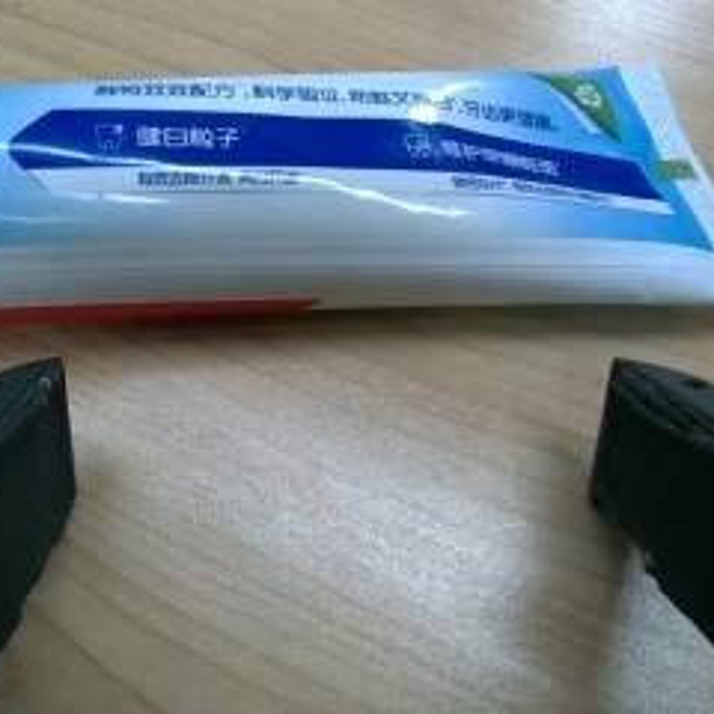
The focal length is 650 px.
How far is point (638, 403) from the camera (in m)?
0.079
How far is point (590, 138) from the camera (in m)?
0.118
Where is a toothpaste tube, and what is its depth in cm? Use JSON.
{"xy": [242, 194], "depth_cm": 9.9}
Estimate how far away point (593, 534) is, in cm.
10.0
